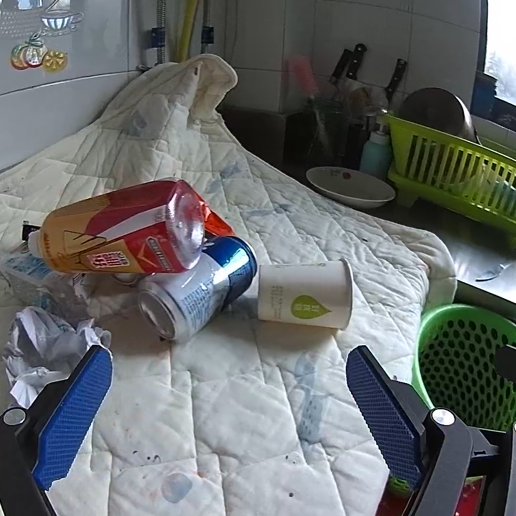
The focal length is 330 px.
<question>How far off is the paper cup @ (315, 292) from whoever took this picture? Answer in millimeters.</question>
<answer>Roughly 274 mm.</answer>
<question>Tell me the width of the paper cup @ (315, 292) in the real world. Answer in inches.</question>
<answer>Roughly 2.1 in.</answer>
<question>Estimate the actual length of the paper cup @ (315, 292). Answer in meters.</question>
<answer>Roughly 0.083 m.</answer>
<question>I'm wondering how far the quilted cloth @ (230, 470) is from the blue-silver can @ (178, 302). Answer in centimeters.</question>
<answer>Roughly 13.4 cm.</answer>
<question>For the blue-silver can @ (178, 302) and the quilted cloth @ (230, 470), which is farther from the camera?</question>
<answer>The blue-silver can.</answer>
